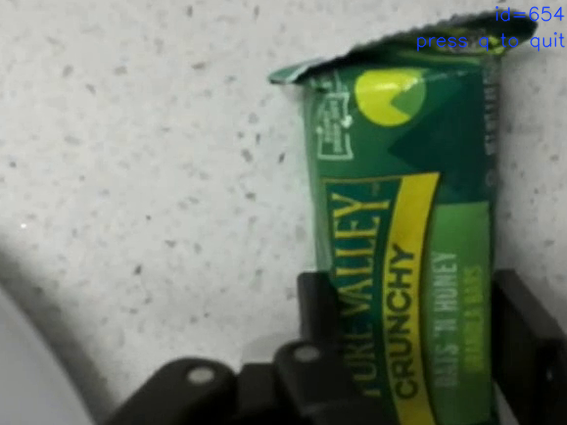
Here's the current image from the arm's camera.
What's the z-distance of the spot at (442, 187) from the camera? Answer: 0.149 meters
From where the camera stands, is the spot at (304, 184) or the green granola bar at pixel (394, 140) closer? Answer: the green granola bar at pixel (394, 140)
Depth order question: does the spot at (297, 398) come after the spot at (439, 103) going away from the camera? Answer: no
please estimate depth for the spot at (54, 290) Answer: 0.182 meters
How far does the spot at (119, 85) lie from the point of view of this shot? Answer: 0.170 meters
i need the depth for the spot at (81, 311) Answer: 0.183 meters
